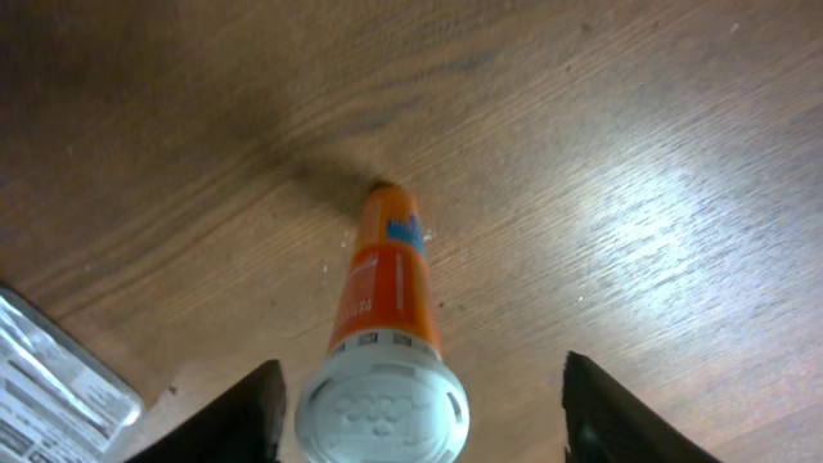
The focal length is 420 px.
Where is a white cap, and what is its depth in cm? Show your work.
Location: (383, 404)
Endpoints: (298, 403), (467, 403)
Size in the image = 467 - 298 = 169 px
Actual size ≈ 3.3 cm
Distance = focal length × actual size / size in the image = 420 × 3.3 / 169 = 8.2 cm
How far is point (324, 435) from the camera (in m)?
0.081
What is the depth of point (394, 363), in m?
0.077
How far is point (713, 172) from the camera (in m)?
0.207
